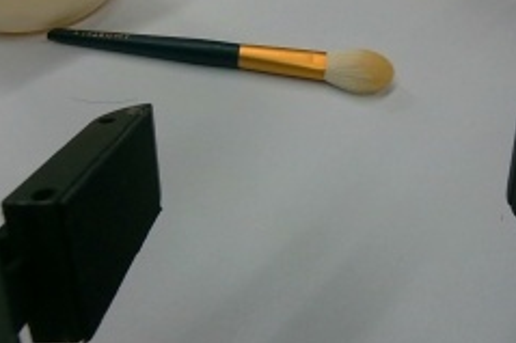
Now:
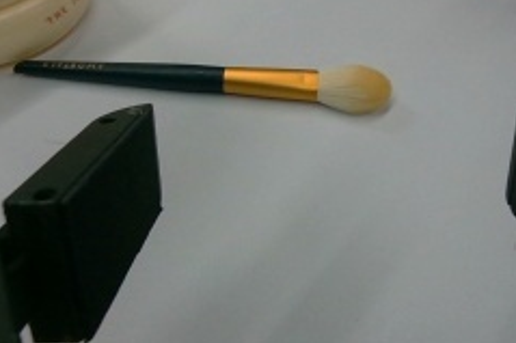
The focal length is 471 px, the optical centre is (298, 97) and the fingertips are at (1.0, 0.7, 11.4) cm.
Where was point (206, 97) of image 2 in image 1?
[221, 71]
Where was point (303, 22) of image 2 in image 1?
[315, 12]
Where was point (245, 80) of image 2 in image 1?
[258, 57]
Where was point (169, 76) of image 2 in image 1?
[189, 50]
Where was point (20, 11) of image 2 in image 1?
out of view
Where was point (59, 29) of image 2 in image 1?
[91, 2]
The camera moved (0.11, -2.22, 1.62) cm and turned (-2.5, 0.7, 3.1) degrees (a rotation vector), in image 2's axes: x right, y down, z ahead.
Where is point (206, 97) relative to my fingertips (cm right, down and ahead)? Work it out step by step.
Match in image 1: (221, 71)
Lens distortion: small
Without the rotation = (221, 71) rotated by (2.5, -0.7, -3.1) degrees = (213, 55)
Parallax in y = 55 - 97 = -42 px
Pixels from centre = 55 - 97 = -42 px
Depth = (focal length * move down - pixels from centre * move ahead) / parallax = (471 * (-2.22) - (-42) * 1.62) / (-42) = (-1045.62 - (-68.04)) / (-42) = -977.58 / (-42) = 23.3 cm
Right of the camera = (x - centre x) * depth / focal length = (206 - 298) * 23.3 / 471 = -4.6 cm
Down from the camera = (y - centre y) * depth / focal length = (97 - 97) * 23.3 / 471 = 0.0 cm
Offset = (right, down, depth) - fingertips = (-4.6, 0.0, 23.3) - (1.0, 0.7, 11.4) = (-5.6, -0.7, 11.9) cm
If I closed now, would that point be between the fingertips? no
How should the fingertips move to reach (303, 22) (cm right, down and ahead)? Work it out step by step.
Match in image 1: (315, 12)
Lens distortion: small
Without the rotation = (315, 12) rotated by (2.5, -0.7, -3.1) degrees = (304, -10)
Parallax in y = -10 - 22 = -32 px
Pixels from centre = -10 - 97 = -107 px
Depth = (focal length * move down - pixels from centre * move ahead) / parallax = (471 * (-2.22) - (-107) * 1.62) / (-32) = (-1045.62 - (-173.34)) / (-32) = -872.28 / (-32) = 27.3 cm
Right of the camera = (x - centre x) * depth / focal length = (303 - 298) * 27.3 / 471 = 0.3 cm
Down from the camera = (y - centre y) * depth / focal length = (22 - 97) * 27.3 / 471 = -4.3 cm
Offset = (right, down, depth) - fingertips = (0.3, -4.3, 27.3) - (1.0, 0.7, 11.4) = (-0.7, -5.0, 15.9) cm
If I closed now, would that point be between the fingertips? no
